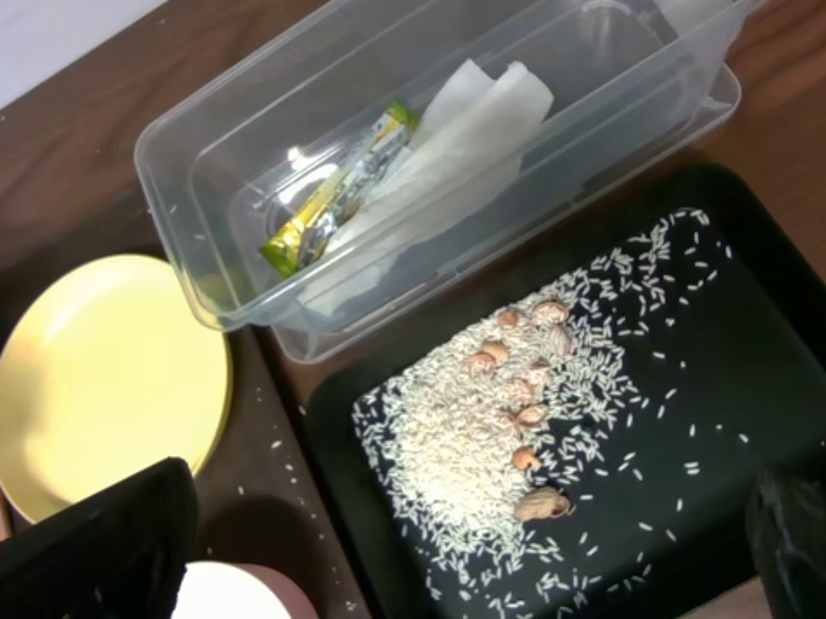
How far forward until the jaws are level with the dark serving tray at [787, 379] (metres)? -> around 0.184 m
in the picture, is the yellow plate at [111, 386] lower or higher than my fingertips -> higher
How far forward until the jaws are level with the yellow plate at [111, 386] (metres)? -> around 0.254 m
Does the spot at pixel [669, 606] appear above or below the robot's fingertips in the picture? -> below
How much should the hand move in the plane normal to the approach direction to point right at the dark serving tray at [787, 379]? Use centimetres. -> right by 17.1 cm, down by 8.8 cm
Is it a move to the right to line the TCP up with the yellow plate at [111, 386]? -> no
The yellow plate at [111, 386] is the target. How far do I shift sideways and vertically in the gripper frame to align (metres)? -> left by 0.247 m, down by 0.140 m
